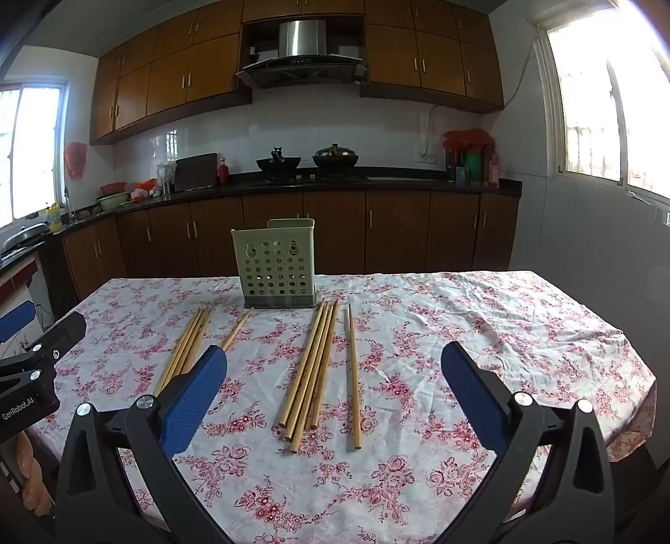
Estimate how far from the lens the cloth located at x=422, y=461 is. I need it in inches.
about 7.0 inches
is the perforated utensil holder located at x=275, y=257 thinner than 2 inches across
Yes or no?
no
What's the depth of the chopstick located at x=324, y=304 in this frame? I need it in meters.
about 0.444 meters
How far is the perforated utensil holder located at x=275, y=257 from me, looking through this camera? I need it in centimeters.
about 40.2 centimeters
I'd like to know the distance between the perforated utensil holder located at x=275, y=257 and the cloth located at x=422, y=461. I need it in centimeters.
about 34.3 centimeters
